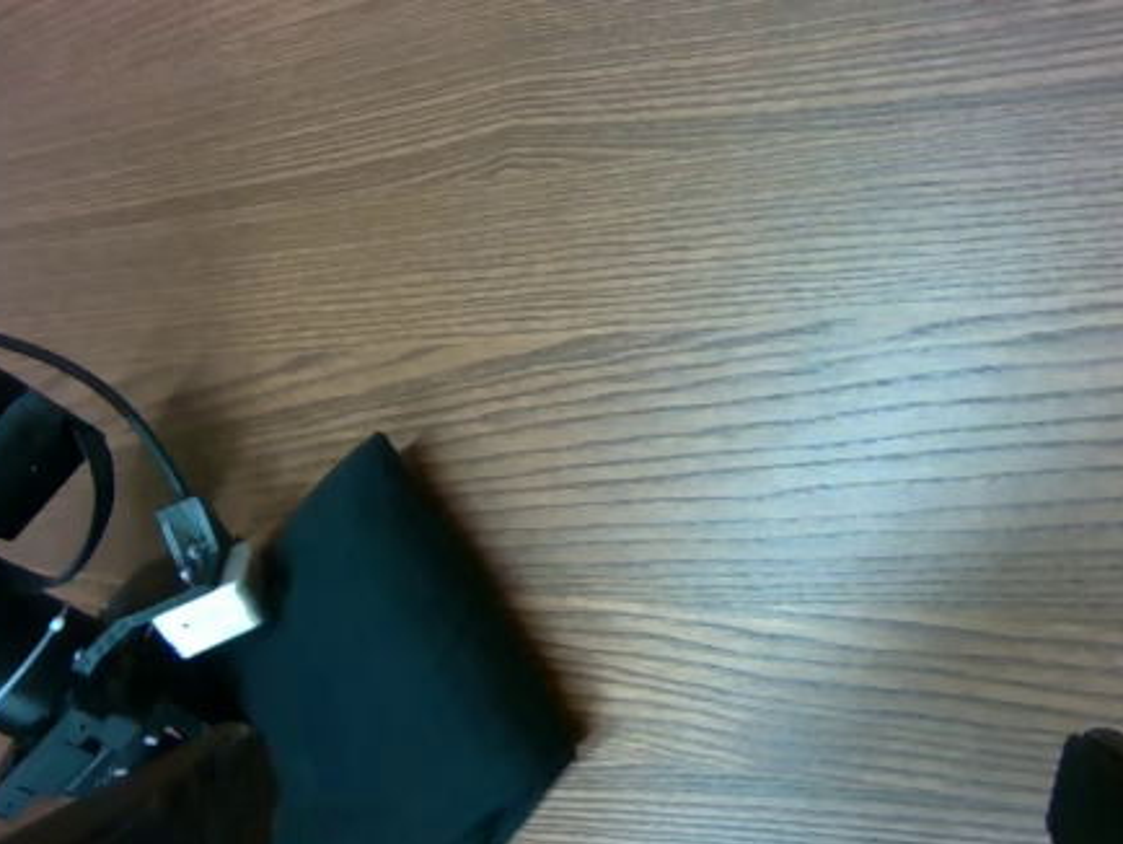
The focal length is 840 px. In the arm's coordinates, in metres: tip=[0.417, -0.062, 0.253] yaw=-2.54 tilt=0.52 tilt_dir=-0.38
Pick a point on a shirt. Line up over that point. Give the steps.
Shirt: pixel (384, 687)
Spot straight below the gripper: (860, 549)
Error right in the image ≈ -0.206 m
Error up in the image ≈ -0.066 m
Image right, in the arm's axes = (cos(yaw), sin(yaw)) = (cos(-2.54), sin(-2.54)) = (-0.824, -0.566)
Image up, in the arm's axes = (-sin(yaw), cos(yaw)) = (0.566, -0.824)
Move = error right × image right + error up × image up = -0.206 × (-0.824, -0.566) + (-0.066) × (0.566, -0.824) = (0.132, 0.171) m
Goal = tip + move = (0.417, -0.062) + (0.132, 0.171) = (0.549, 0.109) m
Distance to move = √(0.132² + 0.171²) = 0.216 m
Already lined up (within 0.02 m)? 0.216 ≥ 0.02, so no
